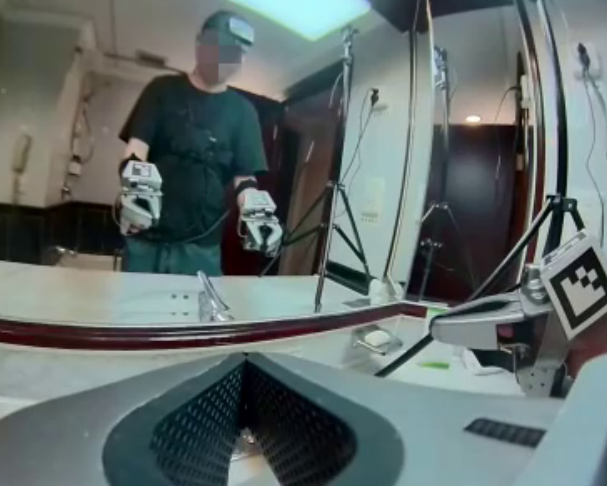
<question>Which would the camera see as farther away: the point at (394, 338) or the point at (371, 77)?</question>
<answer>The point at (371, 77).</answer>
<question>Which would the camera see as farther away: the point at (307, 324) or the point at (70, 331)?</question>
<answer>The point at (307, 324).</answer>
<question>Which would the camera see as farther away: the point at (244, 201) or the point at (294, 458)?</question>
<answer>The point at (244, 201).</answer>
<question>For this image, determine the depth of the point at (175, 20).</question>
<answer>~1.139 m.</answer>
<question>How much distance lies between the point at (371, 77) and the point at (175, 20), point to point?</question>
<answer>~1.294 m.</answer>
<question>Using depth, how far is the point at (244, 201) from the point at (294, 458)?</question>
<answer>~0.712 m.</answer>
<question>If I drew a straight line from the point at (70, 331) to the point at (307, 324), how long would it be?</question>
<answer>~0.367 m.</answer>
